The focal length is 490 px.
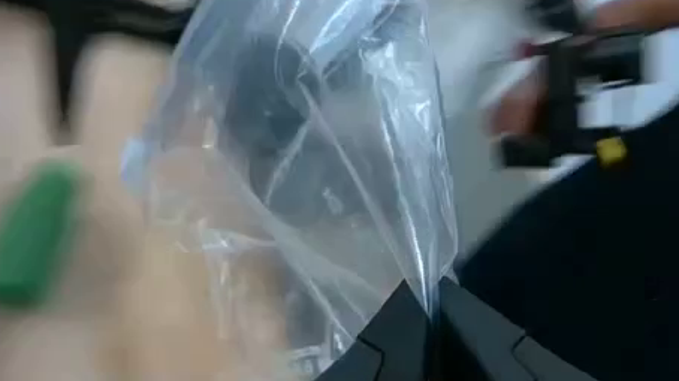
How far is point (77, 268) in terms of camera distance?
0.418 m

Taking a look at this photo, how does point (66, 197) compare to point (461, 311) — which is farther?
point (66, 197)

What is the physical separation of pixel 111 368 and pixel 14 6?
0.430 meters

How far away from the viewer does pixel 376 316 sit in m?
0.081

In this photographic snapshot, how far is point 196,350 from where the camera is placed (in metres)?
0.426

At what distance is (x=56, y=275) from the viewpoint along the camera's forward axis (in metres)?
0.404

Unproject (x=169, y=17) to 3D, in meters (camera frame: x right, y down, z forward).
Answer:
(-0.232, -0.239, 0.705)

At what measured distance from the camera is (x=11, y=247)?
37.8 centimetres

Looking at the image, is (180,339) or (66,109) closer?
(66,109)

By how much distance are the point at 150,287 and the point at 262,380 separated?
0.129 metres

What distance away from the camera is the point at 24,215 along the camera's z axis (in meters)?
0.393

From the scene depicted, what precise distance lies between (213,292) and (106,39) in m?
0.357

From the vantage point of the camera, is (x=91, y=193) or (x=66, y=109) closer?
(x=66, y=109)

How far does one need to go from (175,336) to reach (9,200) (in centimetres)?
17.6

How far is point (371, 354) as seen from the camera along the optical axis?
67 millimetres

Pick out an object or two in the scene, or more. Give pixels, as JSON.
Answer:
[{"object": "clear plastic bag", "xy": [307, 136]}]

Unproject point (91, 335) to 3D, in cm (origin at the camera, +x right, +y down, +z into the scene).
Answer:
(-19.2, 11.4, 39.0)

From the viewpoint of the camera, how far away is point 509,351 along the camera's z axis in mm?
66
